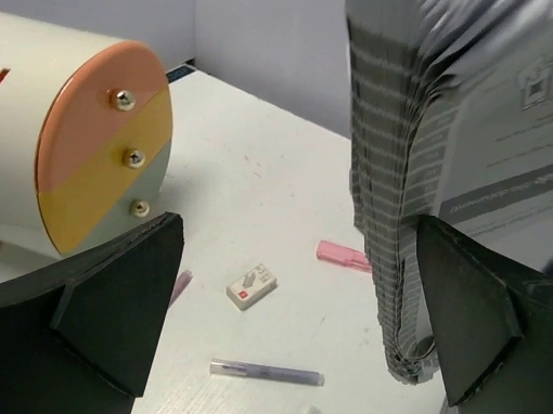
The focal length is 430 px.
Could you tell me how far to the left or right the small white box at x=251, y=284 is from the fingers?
70 mm to the left to line up with the small white box at x=251, y=284.
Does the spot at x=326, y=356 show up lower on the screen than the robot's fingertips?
Yes.
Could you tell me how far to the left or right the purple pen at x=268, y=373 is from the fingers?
41 mm to the left to line up with the purple pen at x=268, y=373.
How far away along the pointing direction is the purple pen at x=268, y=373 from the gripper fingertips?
That'd be 39 mm.
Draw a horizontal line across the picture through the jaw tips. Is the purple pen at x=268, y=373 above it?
No.
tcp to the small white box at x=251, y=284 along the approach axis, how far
It's 140 mm.
